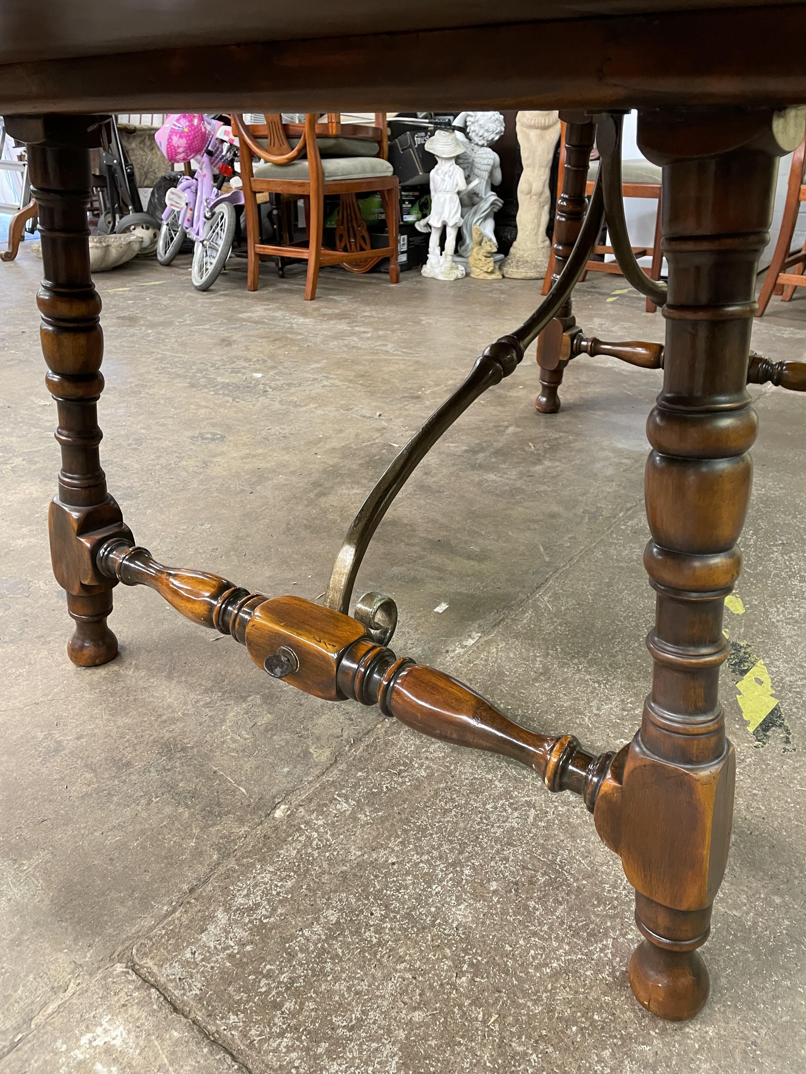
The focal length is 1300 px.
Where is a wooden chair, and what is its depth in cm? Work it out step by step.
Position in the image: (630, 188)
Opposite edges: (625, 160), (647, 310)
Apparent size = sqrt((647 - 625)**2 + (310 - 160)**2) = 152 px
True size ~ 57.6 cm
Distance = focal length * true size / apparent size = 1300 * 57.6 / 152 = 492.6 cm
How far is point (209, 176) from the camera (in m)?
5.719
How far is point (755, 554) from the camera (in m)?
3.071
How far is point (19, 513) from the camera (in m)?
3.248
